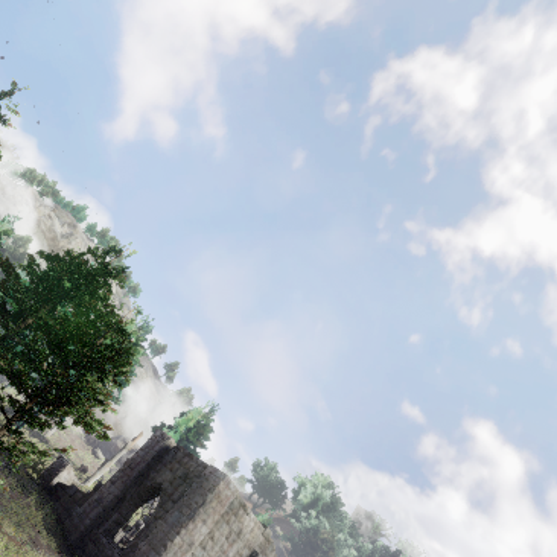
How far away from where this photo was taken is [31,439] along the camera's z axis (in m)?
36.9

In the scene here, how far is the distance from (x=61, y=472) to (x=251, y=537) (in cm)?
1082

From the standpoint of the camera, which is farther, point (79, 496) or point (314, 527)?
point (314, 527)

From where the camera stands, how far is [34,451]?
15176 mm

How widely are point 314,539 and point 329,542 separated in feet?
6.92

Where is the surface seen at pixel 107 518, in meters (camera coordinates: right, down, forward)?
(-7.97, 11.06, 23.30)

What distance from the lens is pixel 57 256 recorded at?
2541 centimetres

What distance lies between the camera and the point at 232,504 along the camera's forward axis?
23134 mm

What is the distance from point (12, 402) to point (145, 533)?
9.70 m

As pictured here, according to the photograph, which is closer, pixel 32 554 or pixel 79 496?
pixel 32 554

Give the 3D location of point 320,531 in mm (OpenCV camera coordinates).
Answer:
(6032, 36570, 72884)

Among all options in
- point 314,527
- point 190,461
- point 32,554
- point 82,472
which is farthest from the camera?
point 314,527

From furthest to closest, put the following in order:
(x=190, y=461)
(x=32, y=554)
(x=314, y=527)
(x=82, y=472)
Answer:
(x=314, y=527) → (x=82, y=472) → (x=190, y=461) → (x=32, y=554)

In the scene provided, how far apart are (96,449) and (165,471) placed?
36.6 m

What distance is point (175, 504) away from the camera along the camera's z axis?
22048mm

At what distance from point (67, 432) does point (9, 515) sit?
39084mm

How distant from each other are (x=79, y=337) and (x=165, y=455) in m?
12.3

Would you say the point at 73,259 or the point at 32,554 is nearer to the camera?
the point at 32,554

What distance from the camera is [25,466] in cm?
2700

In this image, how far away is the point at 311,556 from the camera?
6805 centimetres

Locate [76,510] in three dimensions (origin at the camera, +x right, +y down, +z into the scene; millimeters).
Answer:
(-9630, 10987, 23891)

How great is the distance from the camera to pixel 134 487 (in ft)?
79.3

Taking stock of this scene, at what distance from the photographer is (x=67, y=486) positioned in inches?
1025
